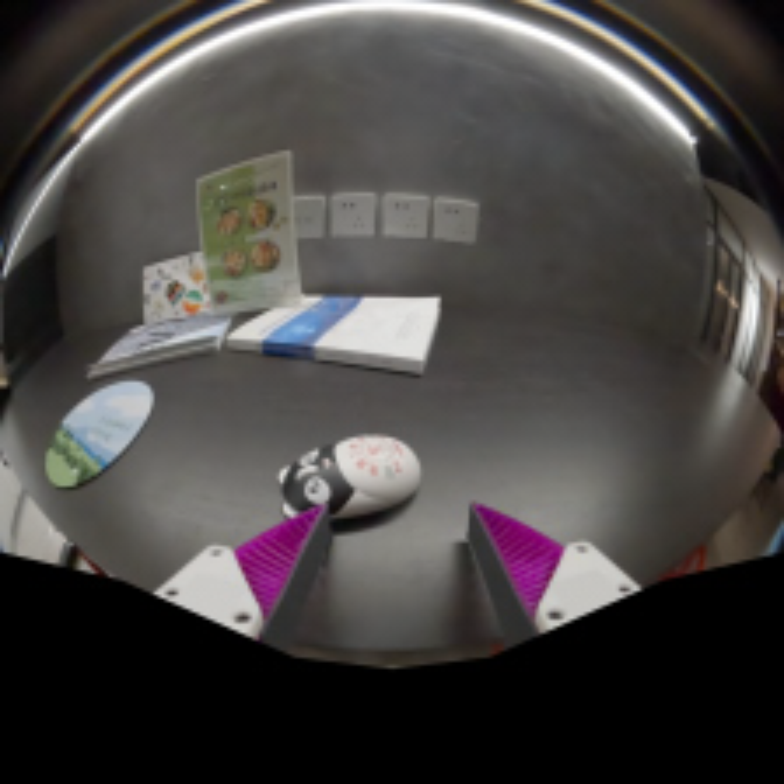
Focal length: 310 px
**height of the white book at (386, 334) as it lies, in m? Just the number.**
0.034

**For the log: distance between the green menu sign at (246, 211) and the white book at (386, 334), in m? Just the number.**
0.368

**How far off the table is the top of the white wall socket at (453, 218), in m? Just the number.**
0.230

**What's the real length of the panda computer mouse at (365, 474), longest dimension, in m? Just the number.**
0.090

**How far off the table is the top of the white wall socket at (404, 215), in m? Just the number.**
0.232

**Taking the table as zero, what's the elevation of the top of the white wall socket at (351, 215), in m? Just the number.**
0.232

